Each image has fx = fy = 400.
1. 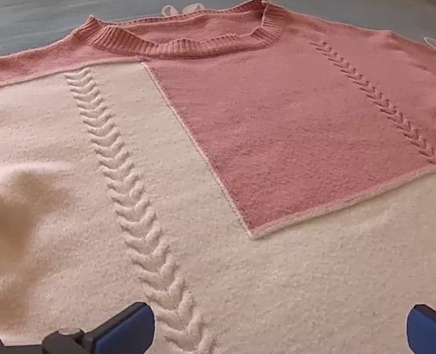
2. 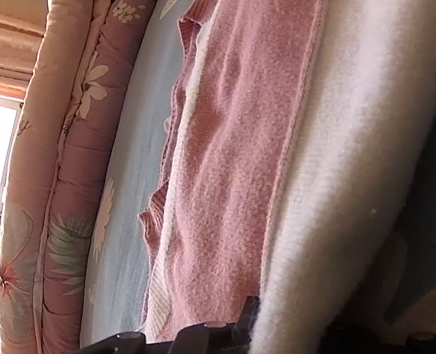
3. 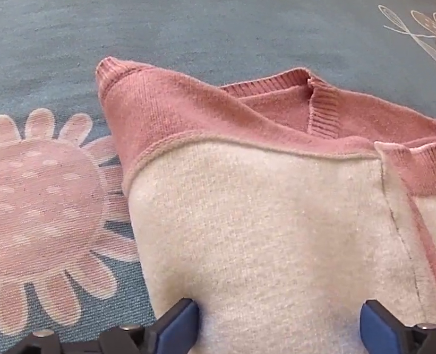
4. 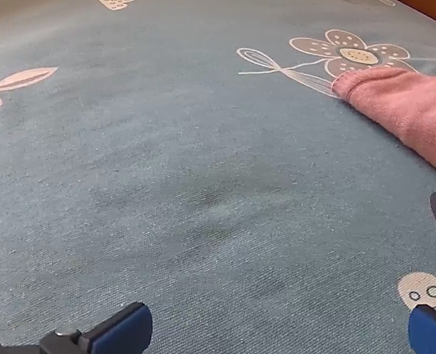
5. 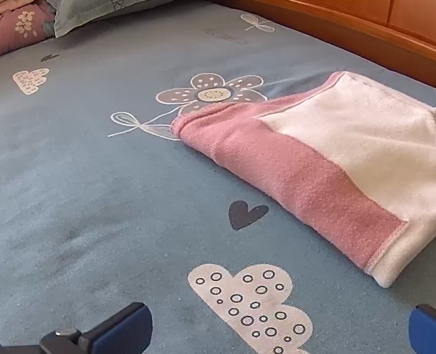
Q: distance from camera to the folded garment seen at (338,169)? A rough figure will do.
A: 14 inches, roughly.
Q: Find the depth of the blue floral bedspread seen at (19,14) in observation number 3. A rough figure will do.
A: That's 11 inches.
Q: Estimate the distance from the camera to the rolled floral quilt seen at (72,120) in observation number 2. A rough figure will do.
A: It's roughly 32 inches from the lens.
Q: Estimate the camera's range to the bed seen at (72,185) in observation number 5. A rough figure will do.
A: 17 inches from the camera.
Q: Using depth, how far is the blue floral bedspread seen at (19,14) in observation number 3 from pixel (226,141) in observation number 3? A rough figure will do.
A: I get 9 inches.
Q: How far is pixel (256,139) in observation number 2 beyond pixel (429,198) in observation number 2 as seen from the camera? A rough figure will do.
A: The gap is 3 inches.
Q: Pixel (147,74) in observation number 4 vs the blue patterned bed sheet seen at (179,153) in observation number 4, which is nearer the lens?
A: It looks like the blue patterned bed sheet seen at (179,153) in observation number 4 is nearer.
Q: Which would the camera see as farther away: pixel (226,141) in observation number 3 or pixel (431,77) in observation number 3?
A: Pixel (431,77) in observation number 3 sits farther back.
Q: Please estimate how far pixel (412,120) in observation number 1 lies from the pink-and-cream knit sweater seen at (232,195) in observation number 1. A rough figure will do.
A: Close to 7 inches.
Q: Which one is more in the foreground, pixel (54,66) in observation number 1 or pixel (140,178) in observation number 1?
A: Pixel (140,178) in observation number 1, I think.
